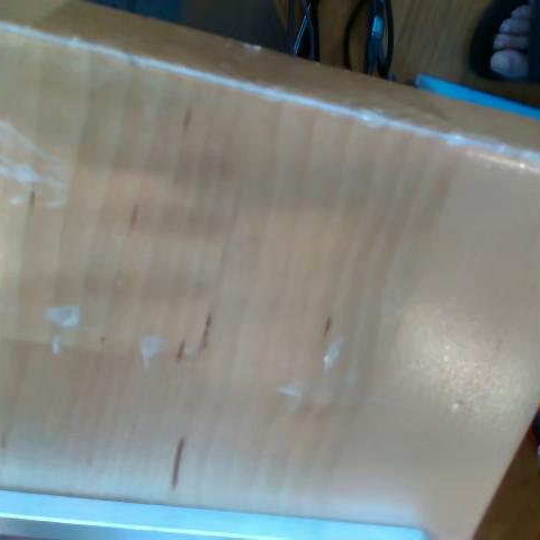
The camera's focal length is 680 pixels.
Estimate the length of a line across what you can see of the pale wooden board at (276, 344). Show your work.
Physical size ~ 11.8 cm
Edge pixels: (269, 512), (289, 59)
Size in pixels = sqrt((289 - 269)**2 + (512 - 59)**2) = 453 px
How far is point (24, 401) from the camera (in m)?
0.16
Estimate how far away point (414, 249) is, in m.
0.16
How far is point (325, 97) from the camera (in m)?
0.14
